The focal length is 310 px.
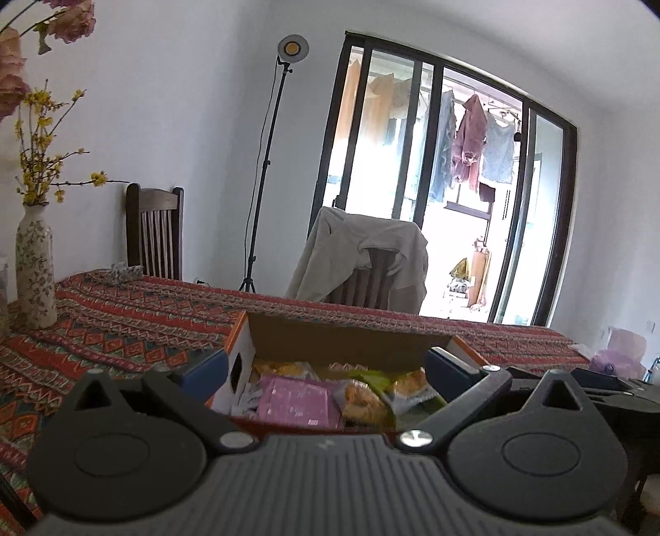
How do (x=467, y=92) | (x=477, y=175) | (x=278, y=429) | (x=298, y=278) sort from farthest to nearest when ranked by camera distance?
1. (x=477, y=175)
2. (x=467, y=92)
3. (x=298, y=278)
4. (x=278, y=429)

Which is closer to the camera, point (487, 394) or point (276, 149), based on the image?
point (487, 394)

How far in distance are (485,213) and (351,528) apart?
439.2cm

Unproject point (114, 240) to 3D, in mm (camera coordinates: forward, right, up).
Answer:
(728, -614, 98)

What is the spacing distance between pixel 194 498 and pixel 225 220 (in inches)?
78.55

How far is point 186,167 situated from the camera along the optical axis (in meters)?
1.172

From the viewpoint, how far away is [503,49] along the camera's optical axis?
1.763 metres

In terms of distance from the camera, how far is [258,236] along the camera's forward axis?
1.952 metres

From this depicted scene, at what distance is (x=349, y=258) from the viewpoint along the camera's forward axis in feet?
4.221

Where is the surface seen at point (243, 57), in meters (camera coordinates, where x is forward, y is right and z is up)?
(1.474, -0.512, 1.310)

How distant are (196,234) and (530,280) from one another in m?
2.831

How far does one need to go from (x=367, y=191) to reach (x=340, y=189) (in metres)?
0.217

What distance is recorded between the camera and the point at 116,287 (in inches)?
22.47

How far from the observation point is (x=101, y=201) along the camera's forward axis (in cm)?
62.9

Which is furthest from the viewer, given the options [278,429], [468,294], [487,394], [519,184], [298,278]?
[468,294]

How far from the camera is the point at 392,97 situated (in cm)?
224.5

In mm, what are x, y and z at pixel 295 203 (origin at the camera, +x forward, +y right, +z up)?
(1962, -216, 467)

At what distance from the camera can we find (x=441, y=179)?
8.378ft

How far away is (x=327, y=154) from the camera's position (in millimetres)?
1977

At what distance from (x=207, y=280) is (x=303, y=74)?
4.966 feet

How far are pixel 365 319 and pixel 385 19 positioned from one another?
2.294 metres

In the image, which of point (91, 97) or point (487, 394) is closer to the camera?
point (487, 394)

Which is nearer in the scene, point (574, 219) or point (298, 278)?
point (298, 278)
